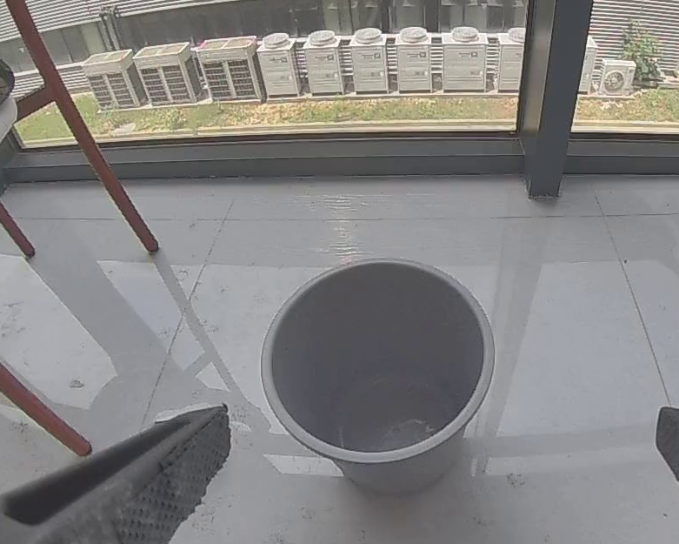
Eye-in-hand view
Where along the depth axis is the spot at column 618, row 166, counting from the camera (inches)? 32.7
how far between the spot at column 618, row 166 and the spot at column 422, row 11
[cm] 53.4
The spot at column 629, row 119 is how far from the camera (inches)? 32.6
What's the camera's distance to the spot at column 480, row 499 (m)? 0.532
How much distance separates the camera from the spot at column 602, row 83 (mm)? 784
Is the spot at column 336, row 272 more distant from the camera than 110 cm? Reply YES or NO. NO
